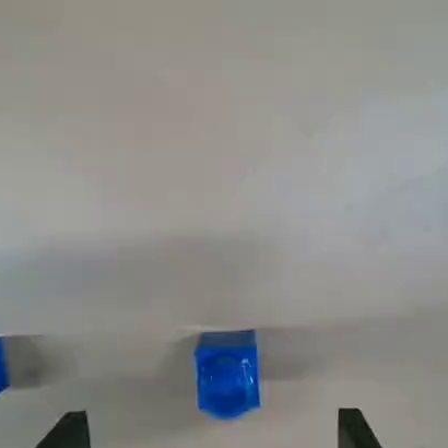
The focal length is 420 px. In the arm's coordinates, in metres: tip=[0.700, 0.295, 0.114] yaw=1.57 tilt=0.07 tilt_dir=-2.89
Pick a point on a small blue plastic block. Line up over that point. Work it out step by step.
Small blue plastic block: pixel (225, 354)
Where the gripper would land: (227, 361)
Gap right in the image: about -0.001 m
Gap up in the image: about 0.003 m
Image right, in the arm's axes = (cos(yaw), sin(yaw)) = (cos(1.57), sin(1.57)) = (0.001, 1.000)
Image up, in the arm's axes = (-sin(yaw), cos(yaw)) = (-1.000, 0.001)
Move = gap right * image right + gap up * image up = -0.001 * (0.001, 1.000) + 0.003 * (-1.000, 0.001) = (-0.003, -0.001) m
Target = tip + move = (0.700, 0.295) + (-0.003, -0.001) = (0.697, 0.294) m
Distance to move = sqrt((-0.003)^2 + (-0.001)^2) = 0.003 m
Lined up before the move (within 0.02 m)? 0.003 < 0.02, so yes
